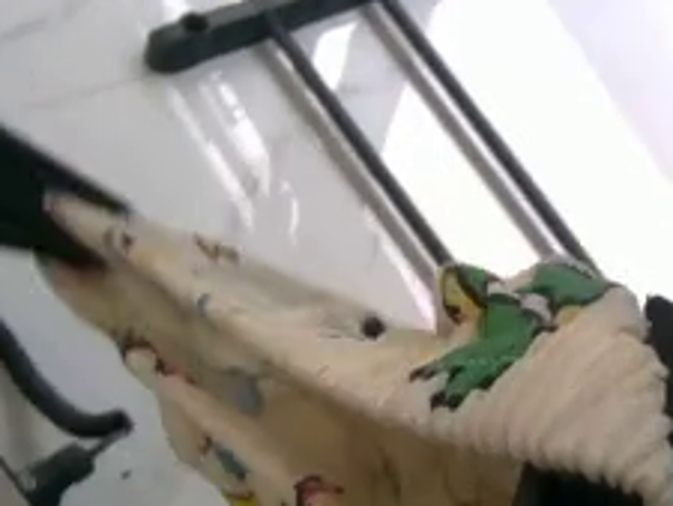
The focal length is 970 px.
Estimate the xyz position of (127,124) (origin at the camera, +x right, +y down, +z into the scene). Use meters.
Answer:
(-0.193, -0.121, 1.014)

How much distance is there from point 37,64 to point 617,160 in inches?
24.59

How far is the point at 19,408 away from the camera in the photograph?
0.860m

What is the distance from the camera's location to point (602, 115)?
1.165 meters

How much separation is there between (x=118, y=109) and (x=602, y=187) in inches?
20.66

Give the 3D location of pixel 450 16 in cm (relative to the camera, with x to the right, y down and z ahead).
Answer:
(14.0, -28.2, 119.0)

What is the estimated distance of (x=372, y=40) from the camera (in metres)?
1.140

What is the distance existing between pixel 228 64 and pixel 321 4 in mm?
127

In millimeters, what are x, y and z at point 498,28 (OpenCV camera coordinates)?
(199, -273, 1197)

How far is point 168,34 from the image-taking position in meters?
1.035

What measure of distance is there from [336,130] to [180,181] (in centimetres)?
17.4

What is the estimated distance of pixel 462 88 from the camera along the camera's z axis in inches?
44.42

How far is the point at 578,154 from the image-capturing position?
112.9 centimetres

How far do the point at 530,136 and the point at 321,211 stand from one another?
281 millimetres

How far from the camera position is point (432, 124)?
43.32 inches

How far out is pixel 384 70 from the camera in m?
1.126

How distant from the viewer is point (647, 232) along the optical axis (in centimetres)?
109.3
